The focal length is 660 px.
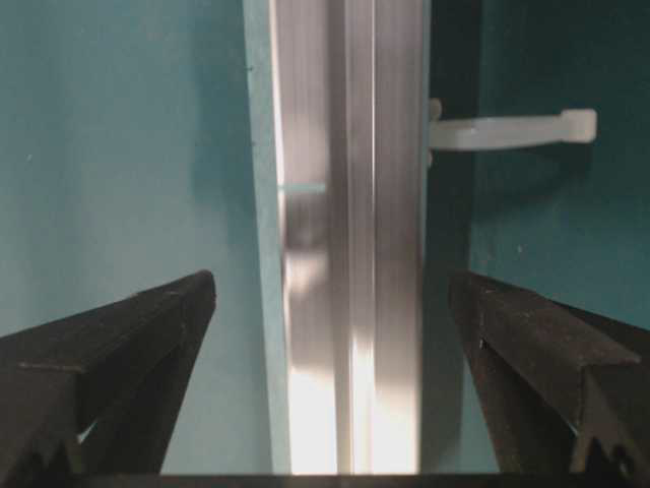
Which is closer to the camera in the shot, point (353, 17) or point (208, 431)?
point (353, 17)

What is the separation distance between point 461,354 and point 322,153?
9.7 centimetres

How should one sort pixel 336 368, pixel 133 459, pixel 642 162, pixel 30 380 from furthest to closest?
1. pixel 642 162
2. pixel 336 368
3. pixel 133 459
4. pixel 30 380

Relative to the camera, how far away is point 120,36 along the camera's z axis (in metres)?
0.170

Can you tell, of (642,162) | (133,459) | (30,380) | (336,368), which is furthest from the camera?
(642,162)

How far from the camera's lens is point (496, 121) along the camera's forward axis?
0.562 feet

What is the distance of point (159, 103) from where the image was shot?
0.175 metres

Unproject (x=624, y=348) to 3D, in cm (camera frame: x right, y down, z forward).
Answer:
(4.3, 1.3, 9.4)

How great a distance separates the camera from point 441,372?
0.199 m

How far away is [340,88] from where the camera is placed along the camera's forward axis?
0.405 ft

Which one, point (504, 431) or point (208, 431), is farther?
point (208, 431)

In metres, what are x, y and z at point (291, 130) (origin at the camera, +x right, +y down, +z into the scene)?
(-0.005, -0.023, 0.124)

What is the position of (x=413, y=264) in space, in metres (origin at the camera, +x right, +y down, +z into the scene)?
(0.019, 0.002, 0.133)

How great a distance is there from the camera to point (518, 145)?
172 millimetres

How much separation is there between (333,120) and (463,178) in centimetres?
6.5

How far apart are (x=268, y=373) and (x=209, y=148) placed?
0.071m

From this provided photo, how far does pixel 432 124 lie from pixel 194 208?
6.9cm

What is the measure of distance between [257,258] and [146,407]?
75mm

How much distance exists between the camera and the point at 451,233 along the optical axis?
0.604 feet

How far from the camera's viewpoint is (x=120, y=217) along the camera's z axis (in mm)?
186

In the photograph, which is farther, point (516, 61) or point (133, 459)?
point (516, 61)

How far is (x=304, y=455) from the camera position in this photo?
5.80 inches
